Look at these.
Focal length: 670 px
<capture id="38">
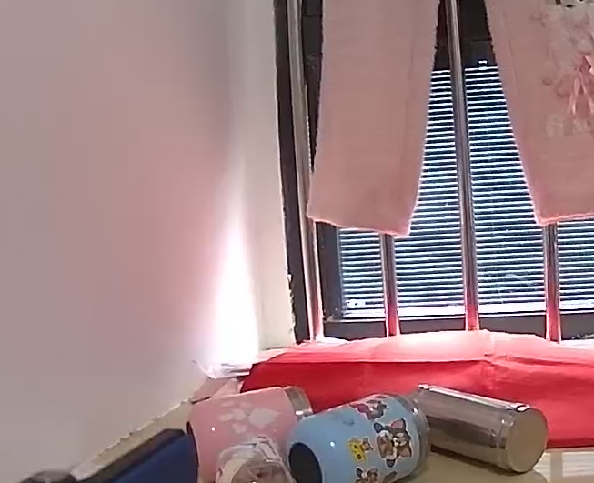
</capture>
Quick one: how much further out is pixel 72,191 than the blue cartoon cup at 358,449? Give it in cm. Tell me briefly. Around 20.8 cm deeper.
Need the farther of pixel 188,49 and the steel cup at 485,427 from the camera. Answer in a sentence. Pixel 188,49 is deeper.
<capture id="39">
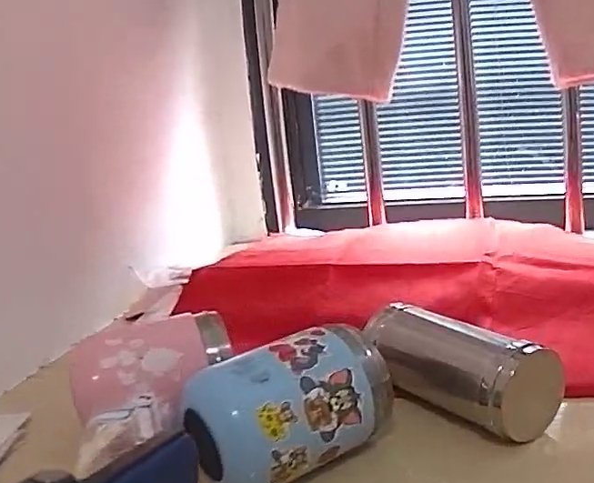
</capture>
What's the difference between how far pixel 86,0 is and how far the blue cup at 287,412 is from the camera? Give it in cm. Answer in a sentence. That's about 36.5 cm.
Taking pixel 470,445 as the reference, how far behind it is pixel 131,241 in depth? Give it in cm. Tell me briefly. Just about 42.3 cm.
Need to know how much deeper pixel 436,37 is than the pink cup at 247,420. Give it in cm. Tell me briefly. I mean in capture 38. Just about 40.0 cm.
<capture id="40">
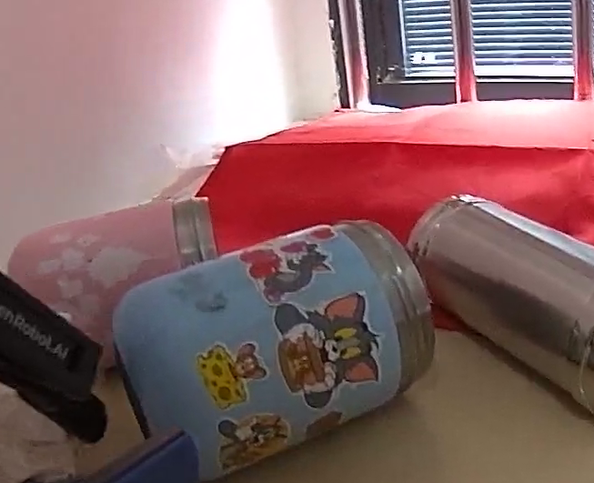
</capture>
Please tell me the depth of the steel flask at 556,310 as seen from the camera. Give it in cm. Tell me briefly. 25.5 cm from the camera.
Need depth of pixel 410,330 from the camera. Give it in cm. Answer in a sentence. It's about 26.0 cm away.
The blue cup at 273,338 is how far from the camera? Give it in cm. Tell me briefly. Maybe 23.8 cm.
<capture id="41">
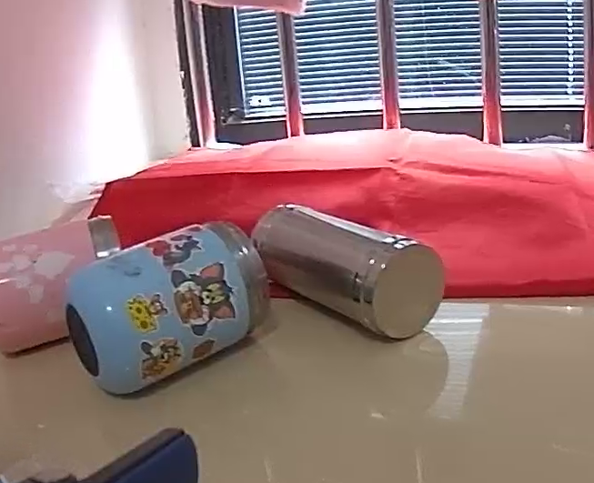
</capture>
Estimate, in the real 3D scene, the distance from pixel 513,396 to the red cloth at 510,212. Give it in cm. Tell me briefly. About 26.5 cm.
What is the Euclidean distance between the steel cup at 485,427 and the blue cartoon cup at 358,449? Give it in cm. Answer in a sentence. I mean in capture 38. It comes to 13.2 cm.
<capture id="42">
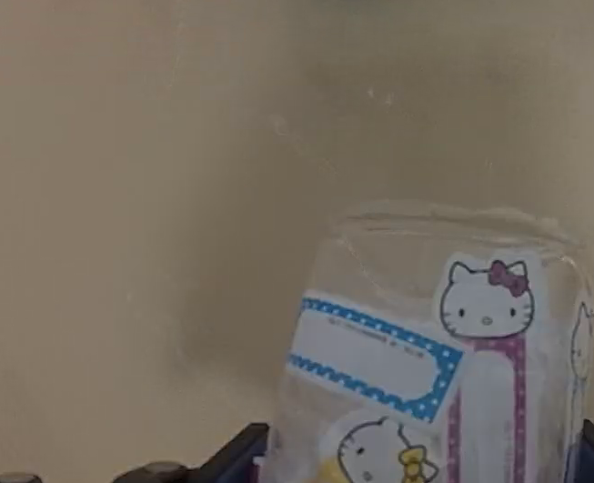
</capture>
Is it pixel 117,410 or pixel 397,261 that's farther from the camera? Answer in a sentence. Pixel 117,410 is further away.
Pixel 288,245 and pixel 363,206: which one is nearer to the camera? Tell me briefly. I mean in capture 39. Looks like pixel 288,245.
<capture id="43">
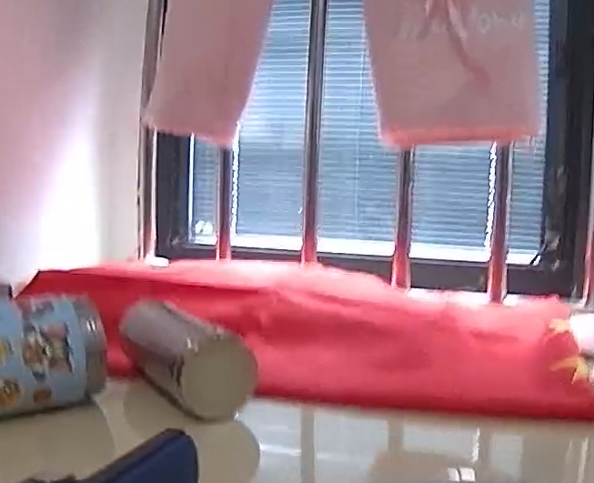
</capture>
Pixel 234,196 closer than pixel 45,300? No
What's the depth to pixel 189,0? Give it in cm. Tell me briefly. Estimated at 88.2 cm.
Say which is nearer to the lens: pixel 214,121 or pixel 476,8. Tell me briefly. Pixel 476,8.
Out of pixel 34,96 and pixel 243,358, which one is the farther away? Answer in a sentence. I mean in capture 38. Pixel 243,358 is further.
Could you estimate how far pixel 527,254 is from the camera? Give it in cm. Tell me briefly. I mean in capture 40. Somewhere near 28.4 cm.
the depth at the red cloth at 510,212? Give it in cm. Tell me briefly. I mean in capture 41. Estimated at 58.1 cm.
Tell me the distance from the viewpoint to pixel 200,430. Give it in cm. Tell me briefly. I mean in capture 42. Roughly 20.3 cm from the viewpoint.
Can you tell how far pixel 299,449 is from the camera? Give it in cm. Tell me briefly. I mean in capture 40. 27.6 cm from the camera.
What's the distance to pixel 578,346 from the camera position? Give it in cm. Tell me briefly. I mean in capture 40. 24.1 cm from the camera.
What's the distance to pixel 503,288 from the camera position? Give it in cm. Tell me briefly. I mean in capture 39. 60.3 cm from the camera.
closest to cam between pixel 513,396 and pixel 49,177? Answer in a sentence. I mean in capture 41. Pixel 513,396 is the nearer one.
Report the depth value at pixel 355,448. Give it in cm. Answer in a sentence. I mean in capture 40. It's about 27.0 cm away.
